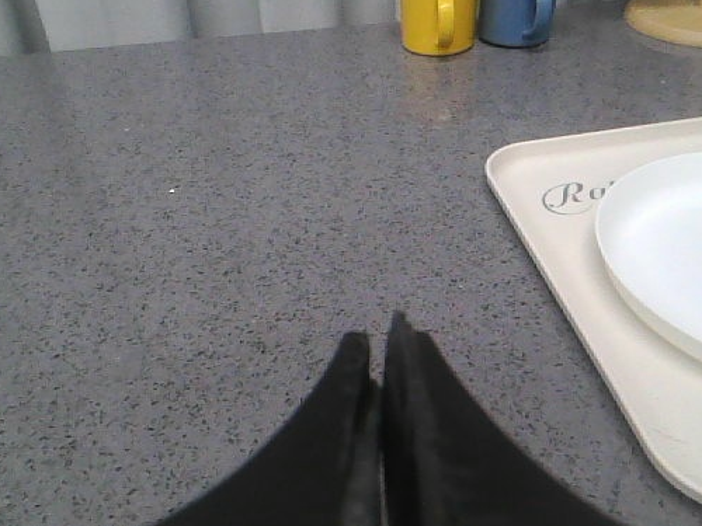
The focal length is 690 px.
- Checking: how far is pixel (242,199) from my camera right now in m?
- About 0.437 m from the camera.
- Please tell me the depth of pixel (302,354) as seen from the camera. I need it in m.
- It's about 0.327 m away.
- Tell me which of pixel (395,20) and pixel (494,154) is more distant from the lens.
- My answer is pixel (395,20).
